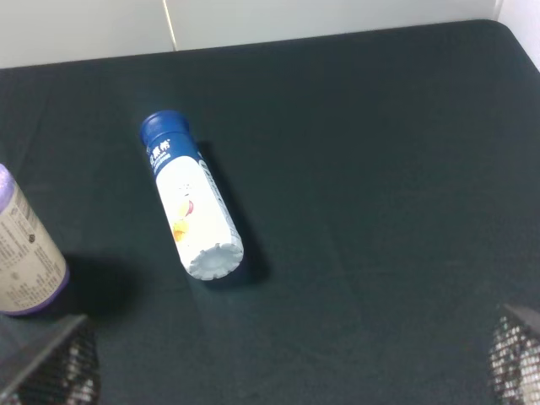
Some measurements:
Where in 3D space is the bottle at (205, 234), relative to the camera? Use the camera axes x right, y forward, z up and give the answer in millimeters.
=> (-48, 395, -22)
